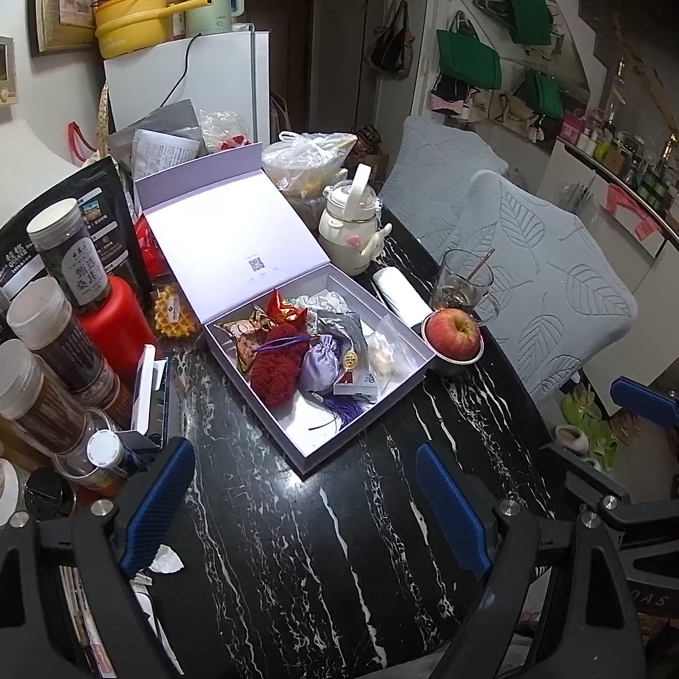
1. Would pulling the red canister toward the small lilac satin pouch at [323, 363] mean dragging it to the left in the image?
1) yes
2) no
2
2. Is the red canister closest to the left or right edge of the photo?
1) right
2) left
2
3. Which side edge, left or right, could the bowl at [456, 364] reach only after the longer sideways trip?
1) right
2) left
2
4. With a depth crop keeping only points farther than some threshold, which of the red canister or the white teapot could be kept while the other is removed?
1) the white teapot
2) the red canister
1
